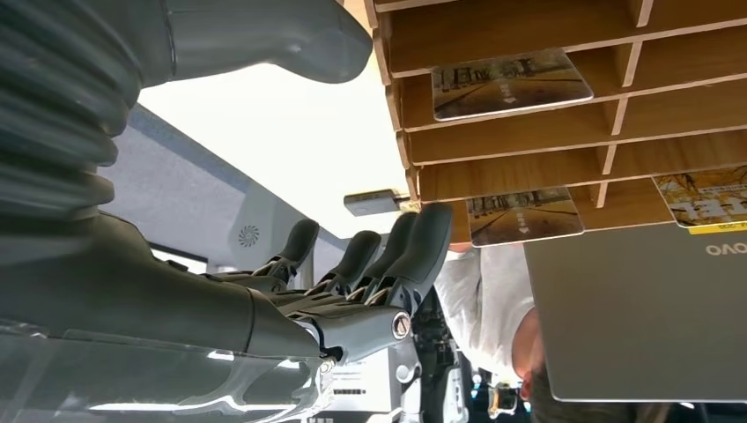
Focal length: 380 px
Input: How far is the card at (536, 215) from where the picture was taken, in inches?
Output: About 7.7 in
